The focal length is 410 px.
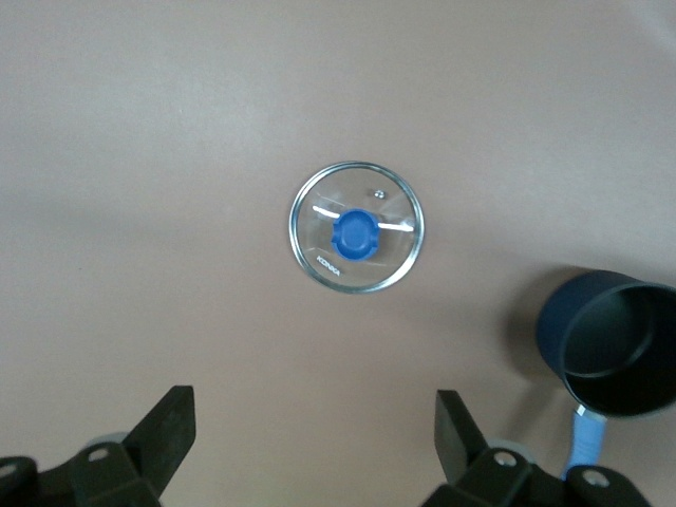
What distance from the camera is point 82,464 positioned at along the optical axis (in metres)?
0.10

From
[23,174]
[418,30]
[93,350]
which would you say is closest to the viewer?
[418,30]

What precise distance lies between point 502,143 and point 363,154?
17.4 centimetres

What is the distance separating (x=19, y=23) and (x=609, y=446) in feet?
3.18

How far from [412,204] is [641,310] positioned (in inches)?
13.08

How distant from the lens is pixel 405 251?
543 millimetres

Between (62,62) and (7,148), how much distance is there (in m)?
0.14

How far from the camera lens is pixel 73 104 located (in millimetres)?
519

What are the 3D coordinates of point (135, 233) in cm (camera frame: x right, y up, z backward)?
(-27.8, 3.3, -55.0)

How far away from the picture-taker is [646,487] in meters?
0.60

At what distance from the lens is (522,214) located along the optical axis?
0.53m

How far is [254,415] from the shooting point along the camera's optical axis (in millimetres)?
598

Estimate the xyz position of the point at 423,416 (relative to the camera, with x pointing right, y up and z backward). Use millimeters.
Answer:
(118, -229, -590)

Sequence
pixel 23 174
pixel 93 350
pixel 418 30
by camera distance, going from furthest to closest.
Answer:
pixel 93 350 → pixel 23 174 → pixel 418 30

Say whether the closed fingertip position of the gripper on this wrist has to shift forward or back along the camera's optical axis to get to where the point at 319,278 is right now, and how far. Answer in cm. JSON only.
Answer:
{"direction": "forward", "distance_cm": 38.9}

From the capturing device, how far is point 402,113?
0.51 metres

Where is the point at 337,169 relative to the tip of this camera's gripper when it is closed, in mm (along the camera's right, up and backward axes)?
(5, 175, -359)

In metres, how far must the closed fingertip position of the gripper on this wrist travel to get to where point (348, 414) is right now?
0.46

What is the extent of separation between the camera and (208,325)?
0.57 meters

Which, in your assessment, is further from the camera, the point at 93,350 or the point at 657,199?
the point at 93,350

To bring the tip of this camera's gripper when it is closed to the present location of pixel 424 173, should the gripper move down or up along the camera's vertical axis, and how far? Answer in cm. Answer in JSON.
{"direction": "up", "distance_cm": 17.0}

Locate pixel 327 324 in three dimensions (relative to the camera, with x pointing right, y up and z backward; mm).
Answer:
(-18, -92, -567)

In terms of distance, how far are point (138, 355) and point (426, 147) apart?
49.1cm

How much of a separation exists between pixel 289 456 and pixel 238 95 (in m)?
0.51

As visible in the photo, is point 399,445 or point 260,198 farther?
point 399,445

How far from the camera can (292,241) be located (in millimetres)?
541

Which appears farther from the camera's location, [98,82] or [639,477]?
[639,477]
